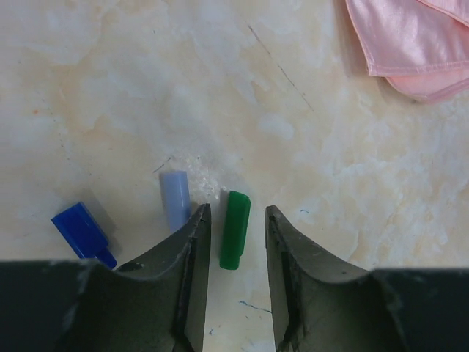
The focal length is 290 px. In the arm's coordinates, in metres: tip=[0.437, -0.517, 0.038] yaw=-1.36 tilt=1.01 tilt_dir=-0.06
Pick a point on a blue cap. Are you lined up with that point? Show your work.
Blue cap: at (75, 223)
Going straight down, the gripper lands at: (234, 212)
Error right in the picture ≈ -0.076 m
Error up in the picture ≈ -0.003 m
Picture right, in the arm's axes = (cos(yaw), sin(yaw)) = (cos(-1.36), sin(-1.36)) = (0.209, -0.978)
Picture up, in the arm's axes = (-sin(yaw), cos(yaw)) = (0.978, 0.209)
Move = error right * picture right + error up * picture up = -0.076 * (0.209, -0.978) + (-0.003) * (0.978, 0.209) = (-0.019, 0.074) m
New position = tip + move = (0.437, -0.517) + (-0.019, 0.074) = (0.418, -0.443) m
Distance to move = sqrt((-0.019)^2 + 0.074^2) = 0.076 m
Lined up (within 0.02 m)? 0.076 >= 0.02, so no
